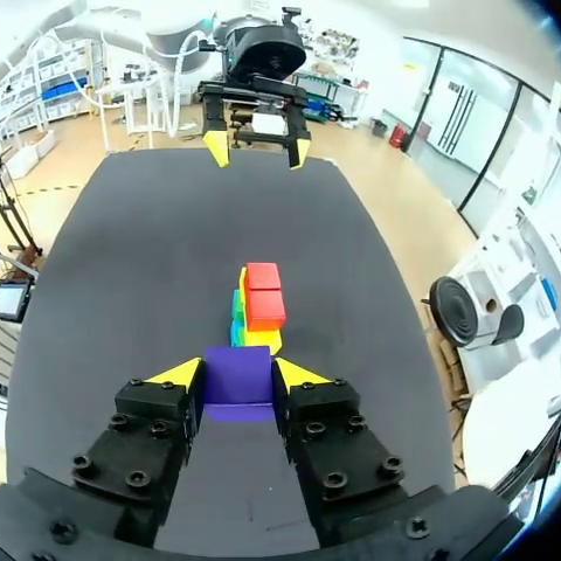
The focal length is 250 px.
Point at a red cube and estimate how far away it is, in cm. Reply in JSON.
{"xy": [264, 304], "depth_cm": 21.7}
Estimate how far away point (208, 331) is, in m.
0.32
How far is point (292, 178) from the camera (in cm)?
57.4
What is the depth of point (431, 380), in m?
0.30
